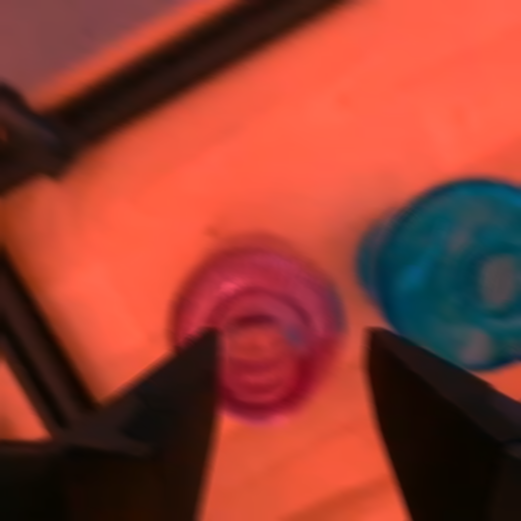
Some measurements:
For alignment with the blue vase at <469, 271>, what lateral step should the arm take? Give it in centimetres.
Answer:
6.1 right
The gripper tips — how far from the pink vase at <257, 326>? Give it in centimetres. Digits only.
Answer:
2.7
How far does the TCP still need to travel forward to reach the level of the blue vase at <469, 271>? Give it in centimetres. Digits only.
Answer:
4.5
